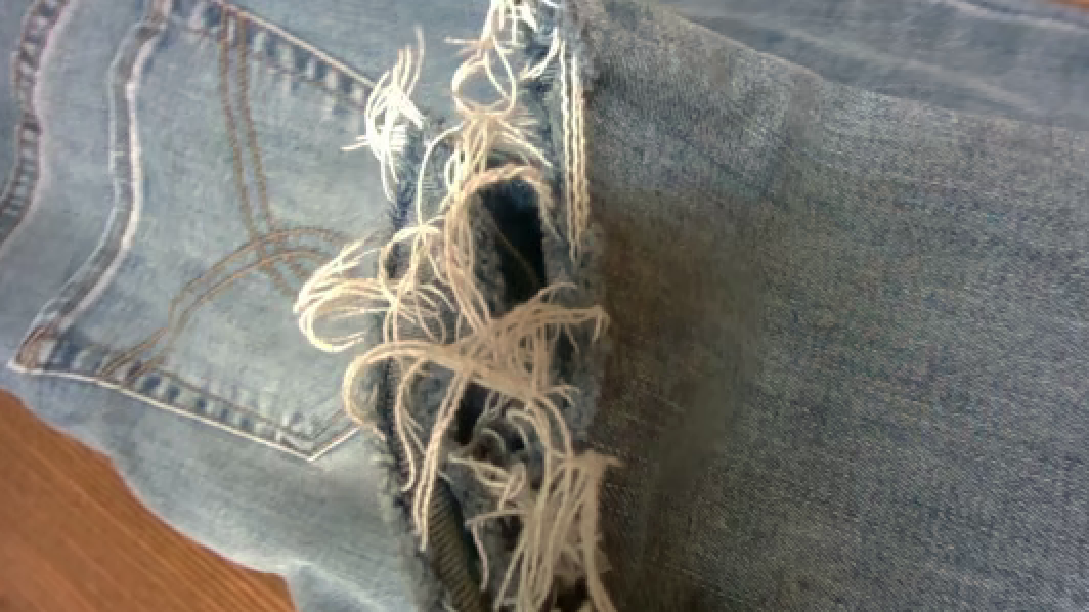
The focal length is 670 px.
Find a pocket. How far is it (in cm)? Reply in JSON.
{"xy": [244, 195], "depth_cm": 21.6}
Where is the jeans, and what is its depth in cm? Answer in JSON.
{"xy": [885, 168], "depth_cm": 16.8}
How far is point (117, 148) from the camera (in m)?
0.23
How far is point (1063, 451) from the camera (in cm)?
15.5
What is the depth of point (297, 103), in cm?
20.9
